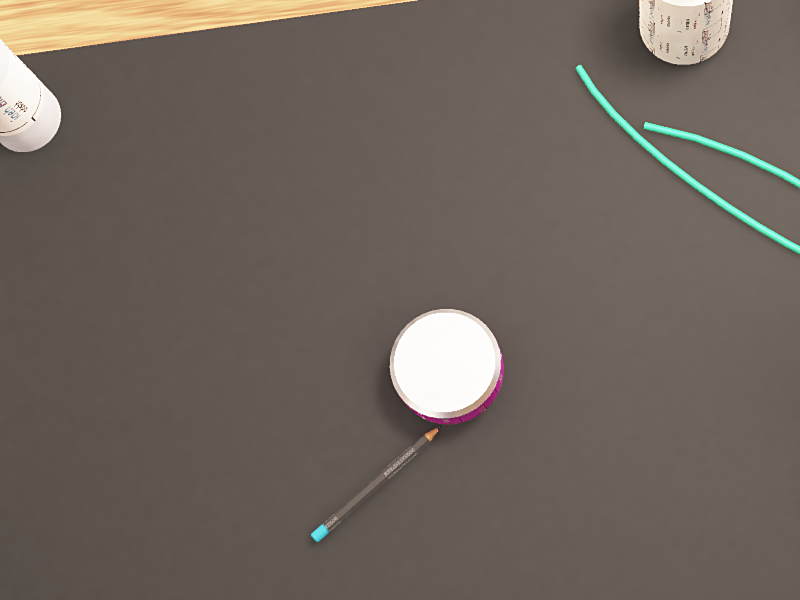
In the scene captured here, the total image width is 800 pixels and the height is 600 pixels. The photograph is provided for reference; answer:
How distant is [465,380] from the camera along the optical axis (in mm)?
1209

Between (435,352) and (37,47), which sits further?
(37,47)

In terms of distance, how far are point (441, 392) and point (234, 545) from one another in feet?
0.661

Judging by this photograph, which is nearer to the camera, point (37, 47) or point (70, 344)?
point (70, 344)

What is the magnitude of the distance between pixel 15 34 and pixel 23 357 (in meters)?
1.219

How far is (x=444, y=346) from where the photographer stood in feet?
3.996

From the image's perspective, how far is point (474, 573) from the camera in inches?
47.53

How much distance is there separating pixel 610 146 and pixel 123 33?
1.276 meters

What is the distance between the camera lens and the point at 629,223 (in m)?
1.257

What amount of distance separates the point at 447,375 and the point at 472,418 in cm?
4.4

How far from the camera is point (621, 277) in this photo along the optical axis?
4.092 ft

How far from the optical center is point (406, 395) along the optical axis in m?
1.213

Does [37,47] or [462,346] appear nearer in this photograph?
[462,346]

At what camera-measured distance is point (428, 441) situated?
1231mm

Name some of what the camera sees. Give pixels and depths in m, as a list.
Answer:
- can (447, 366): 1.214 m

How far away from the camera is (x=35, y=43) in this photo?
2.397m

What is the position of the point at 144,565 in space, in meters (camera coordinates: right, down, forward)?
(-0.198, 0.206, 1.246)

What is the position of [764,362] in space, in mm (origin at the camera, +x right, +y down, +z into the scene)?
(276, 47, 1215)
